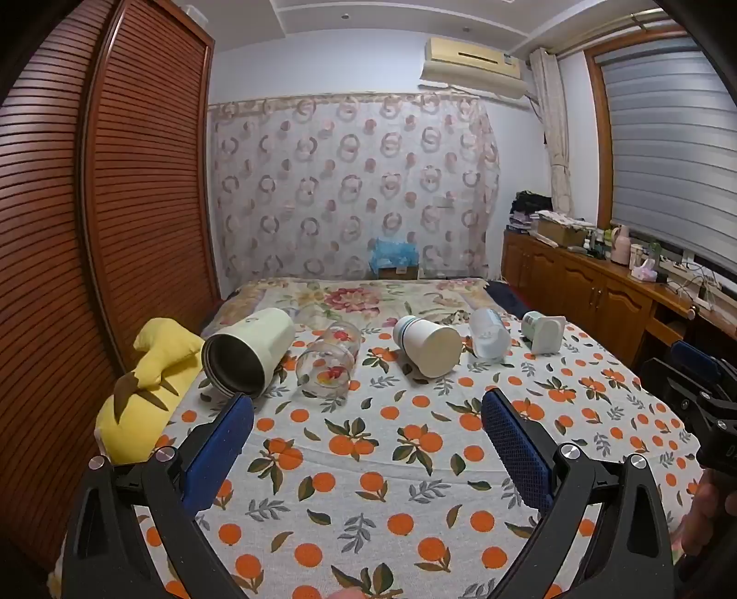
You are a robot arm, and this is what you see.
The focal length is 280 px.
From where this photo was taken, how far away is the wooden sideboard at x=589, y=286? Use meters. ~1.254 meters
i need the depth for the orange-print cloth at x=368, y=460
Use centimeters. ~24.1 centimeters
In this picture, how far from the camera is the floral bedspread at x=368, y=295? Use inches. ~54.5 inches
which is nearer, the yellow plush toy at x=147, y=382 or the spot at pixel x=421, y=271 the yellow plush toy at x=147, y=382
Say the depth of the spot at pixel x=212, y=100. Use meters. ~1.589 meters
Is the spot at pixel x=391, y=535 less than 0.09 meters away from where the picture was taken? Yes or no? no
